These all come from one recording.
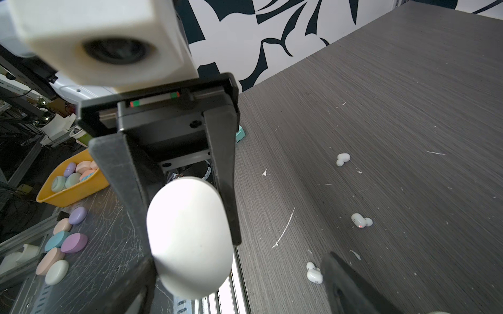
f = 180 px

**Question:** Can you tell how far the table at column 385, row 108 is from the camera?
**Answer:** Approx. 402 mm.

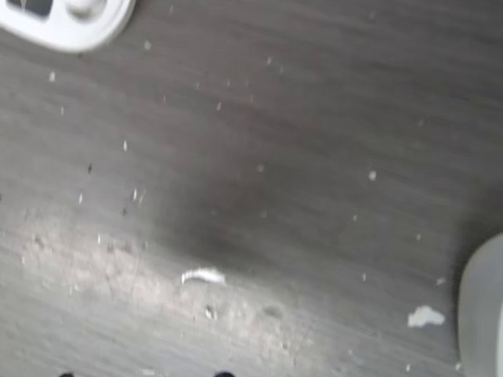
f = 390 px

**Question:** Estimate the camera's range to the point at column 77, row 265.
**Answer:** Approx. 141 mm.

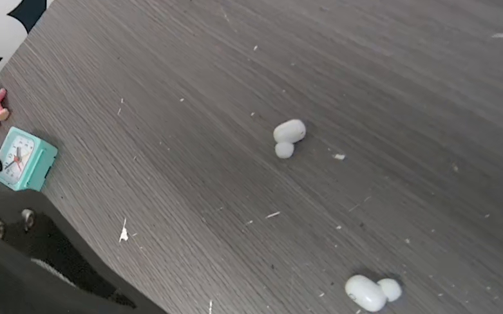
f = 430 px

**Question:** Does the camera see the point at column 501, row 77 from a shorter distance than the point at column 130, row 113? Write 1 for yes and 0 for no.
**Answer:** 1

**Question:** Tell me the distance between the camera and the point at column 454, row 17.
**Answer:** Approx. 360 mm.

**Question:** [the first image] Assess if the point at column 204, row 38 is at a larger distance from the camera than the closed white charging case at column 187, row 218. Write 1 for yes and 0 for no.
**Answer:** 1

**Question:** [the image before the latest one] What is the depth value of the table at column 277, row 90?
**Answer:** Approx. 136 mm.

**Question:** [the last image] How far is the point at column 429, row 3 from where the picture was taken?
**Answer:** Approx. 369 mm.

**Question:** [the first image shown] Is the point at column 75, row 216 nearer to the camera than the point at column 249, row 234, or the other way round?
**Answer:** The point at column 249, row 234.

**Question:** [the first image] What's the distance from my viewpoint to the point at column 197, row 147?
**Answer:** Approx. 146 mm.

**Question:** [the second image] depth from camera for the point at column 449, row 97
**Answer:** Approx. 142 mm.

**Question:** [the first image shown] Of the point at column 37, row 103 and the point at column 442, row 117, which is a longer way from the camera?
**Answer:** The point at column 37, row 103.

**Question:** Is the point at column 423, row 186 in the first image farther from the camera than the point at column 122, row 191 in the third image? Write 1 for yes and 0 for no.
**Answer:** 0

